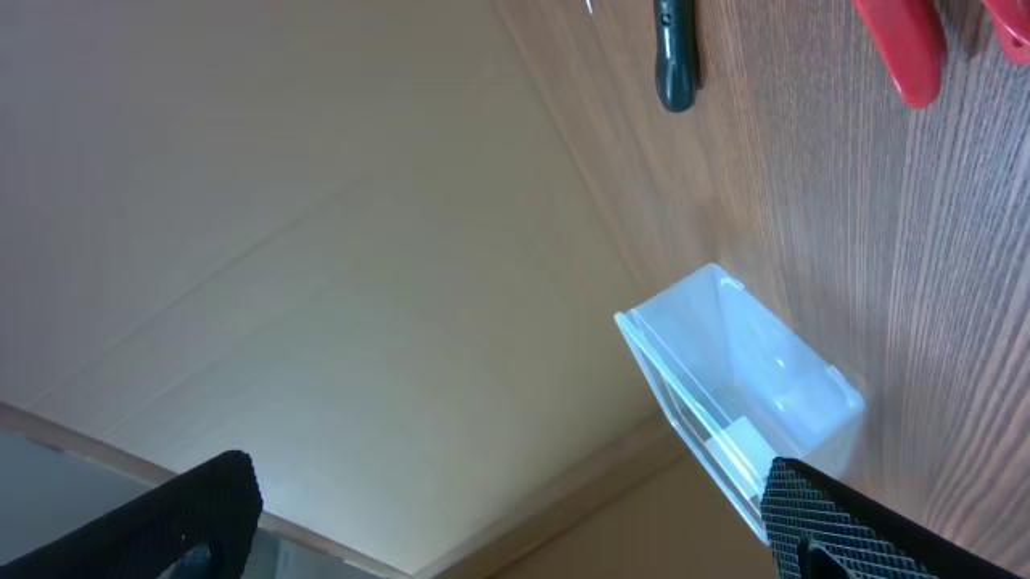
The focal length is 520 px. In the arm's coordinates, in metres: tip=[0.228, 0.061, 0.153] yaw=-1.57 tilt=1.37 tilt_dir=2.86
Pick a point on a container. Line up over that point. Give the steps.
Container: pixel (760, 402)
Spot straight below the gripper: right of the image
Gap right in the image ≈ 0.165 m (as if seen from straight overhead; perspective puts the point's pixel left of the landing spot)
Gap up in the image ≈ -0.284 m
Image right, in the arm's axes = (cos(yaw), sin(yaw)) = (cos(-1.57), sin(-1.57)) = (0.001, -1.000)
Image up, in the arm's axes = (-sin(yaw), cos(yaw)) = (1.000, 0.001)
Move = gap right × image right + gap up × image up = 0.165 × (0.001, -1.000) + (-0.284) × (1.000, 0.001) = (-0.284, -0.165) m
New position = tip + move = (0.228, 0.061) + (-0.284, -0.165) = (-0.056, -0.104) m
Length of the move = √((-0.284)² + (-0.165)²) = 0.328 m
Lined up before the move (within 0.02 m)? 0.328 ≥ 0.02, so no
